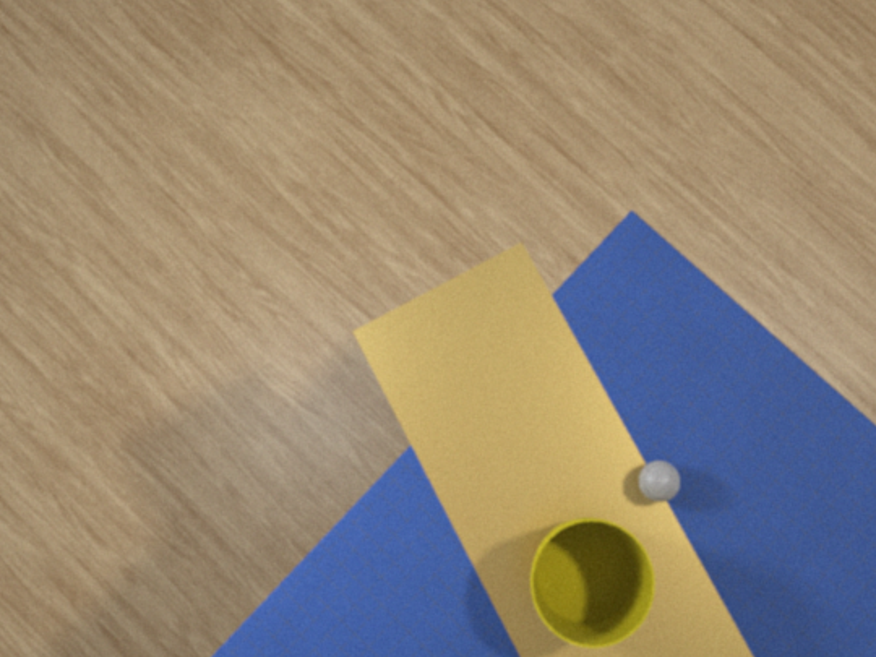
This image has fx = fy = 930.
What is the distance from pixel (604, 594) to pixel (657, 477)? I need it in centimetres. 13.7
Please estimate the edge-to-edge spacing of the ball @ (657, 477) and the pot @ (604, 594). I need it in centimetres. 4.4
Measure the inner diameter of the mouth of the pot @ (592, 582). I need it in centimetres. 11.3
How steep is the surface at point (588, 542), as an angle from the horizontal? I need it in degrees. 0
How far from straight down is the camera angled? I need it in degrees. 10
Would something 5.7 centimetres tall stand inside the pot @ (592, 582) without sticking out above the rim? Yes
